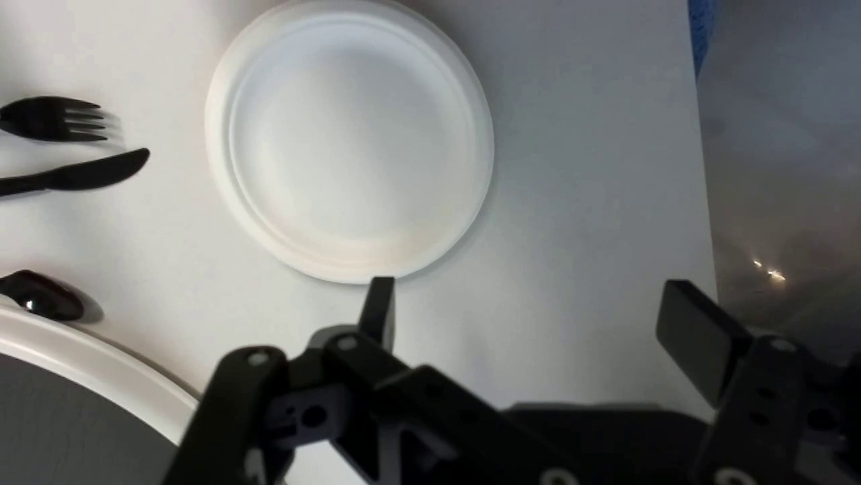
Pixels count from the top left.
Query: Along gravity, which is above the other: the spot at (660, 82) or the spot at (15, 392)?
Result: spot at (15, 392)
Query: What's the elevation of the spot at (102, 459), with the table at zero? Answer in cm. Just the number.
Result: 2.3
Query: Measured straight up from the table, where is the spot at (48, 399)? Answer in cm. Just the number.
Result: 2.3
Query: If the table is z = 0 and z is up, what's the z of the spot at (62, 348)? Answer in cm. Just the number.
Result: 2.6
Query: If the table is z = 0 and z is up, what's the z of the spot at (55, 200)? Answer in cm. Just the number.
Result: 0.0
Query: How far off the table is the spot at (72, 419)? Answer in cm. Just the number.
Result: 2.3
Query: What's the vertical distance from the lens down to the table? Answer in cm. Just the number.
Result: 27.3
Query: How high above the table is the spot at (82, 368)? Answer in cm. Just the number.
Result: 3.2
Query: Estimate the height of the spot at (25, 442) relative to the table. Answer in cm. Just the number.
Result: 2.2
